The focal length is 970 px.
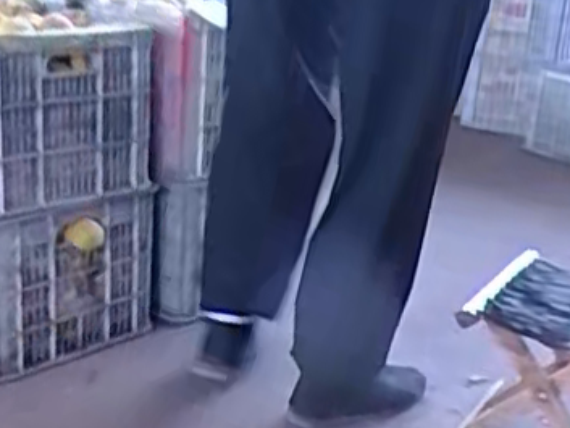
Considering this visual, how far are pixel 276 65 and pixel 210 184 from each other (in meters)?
0.270

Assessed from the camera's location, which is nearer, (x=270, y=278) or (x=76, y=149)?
(x=76, y=149)

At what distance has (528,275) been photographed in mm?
1440

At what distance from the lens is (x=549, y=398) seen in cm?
135.3

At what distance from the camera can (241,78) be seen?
1494 millimetres

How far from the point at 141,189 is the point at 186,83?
185mm

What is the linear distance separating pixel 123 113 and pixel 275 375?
0.463 meters

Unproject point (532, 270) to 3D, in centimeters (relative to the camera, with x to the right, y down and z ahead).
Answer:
(36.4, 8.3, 143.3)

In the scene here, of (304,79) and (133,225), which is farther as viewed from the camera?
(133,225)

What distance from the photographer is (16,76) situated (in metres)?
1.348

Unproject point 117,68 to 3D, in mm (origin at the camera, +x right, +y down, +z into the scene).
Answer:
(-251, -217, 1473)

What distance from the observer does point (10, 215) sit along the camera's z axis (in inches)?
55.92

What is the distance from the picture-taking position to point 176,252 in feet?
5.450

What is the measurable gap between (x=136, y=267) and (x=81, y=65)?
374mm

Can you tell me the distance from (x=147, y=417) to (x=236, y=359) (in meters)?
0.158

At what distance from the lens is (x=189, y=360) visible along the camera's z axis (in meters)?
1.481

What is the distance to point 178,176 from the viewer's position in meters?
1.612

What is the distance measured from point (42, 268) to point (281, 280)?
0.377 meters

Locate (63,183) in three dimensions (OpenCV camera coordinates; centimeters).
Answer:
(-32.7, -4.5, 144.6)

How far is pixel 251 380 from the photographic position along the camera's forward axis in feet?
4.730
